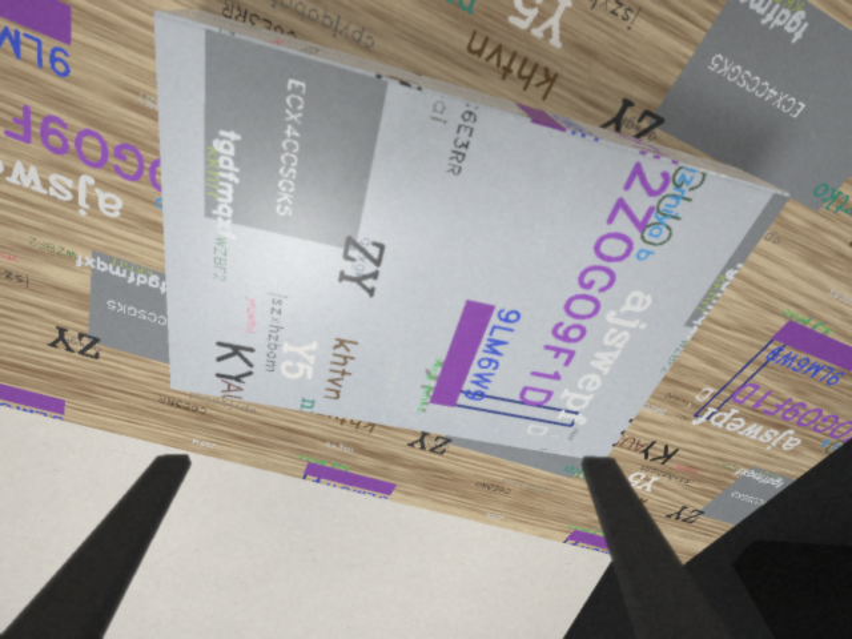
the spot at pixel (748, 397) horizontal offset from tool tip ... Right by 198 mm.
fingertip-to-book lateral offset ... Right by 9 mm.
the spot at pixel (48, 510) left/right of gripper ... Left.
